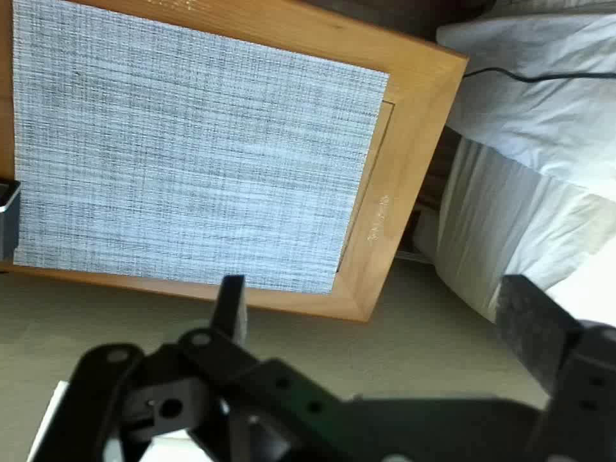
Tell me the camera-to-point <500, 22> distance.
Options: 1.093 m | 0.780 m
0.780 m
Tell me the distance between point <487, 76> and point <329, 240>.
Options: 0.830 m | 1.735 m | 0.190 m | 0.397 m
0.397 m
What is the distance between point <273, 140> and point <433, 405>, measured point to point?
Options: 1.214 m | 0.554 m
0.554 m
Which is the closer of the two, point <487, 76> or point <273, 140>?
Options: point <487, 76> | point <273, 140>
point <273, 140>
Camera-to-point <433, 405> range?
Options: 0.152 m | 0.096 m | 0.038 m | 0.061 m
0.096 m
